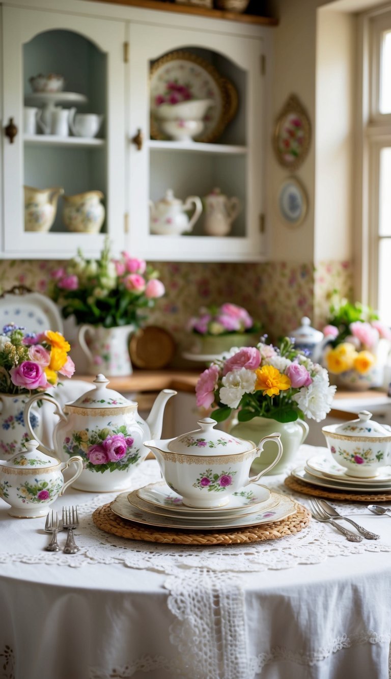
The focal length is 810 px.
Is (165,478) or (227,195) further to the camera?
(227,195)

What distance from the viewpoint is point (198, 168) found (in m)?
3.42

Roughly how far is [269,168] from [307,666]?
2.60 meters

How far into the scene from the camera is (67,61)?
9.96ft

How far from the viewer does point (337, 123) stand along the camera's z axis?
3.19m

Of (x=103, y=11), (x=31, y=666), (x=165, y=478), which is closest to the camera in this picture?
(x=31, y=666)

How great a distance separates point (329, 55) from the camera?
3143 millimetres

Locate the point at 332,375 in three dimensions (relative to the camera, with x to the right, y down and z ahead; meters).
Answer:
(0.52, 0.14, 3.08)

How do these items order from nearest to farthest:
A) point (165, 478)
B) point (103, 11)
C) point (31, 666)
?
point (31, 666) < point (165, 478) < point (103, 11)

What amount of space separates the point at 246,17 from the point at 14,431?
229cm

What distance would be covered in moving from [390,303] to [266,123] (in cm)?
93

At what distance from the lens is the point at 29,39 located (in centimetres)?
288

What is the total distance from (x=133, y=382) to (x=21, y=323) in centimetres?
49

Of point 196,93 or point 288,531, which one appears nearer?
point 288,531

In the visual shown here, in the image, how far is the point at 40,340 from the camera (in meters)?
1.68

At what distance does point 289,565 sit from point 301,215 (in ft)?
7.40

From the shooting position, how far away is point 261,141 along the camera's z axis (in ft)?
11.1

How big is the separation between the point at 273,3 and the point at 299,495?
2544 mm

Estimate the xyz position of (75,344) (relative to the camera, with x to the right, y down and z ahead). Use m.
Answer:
(-0.48, 0.02, 3.24)

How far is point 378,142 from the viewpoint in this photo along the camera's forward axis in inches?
125

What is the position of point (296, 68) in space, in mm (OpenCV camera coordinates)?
(404, -1085, 3232)

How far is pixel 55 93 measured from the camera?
9.84 ft

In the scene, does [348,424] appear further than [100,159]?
No
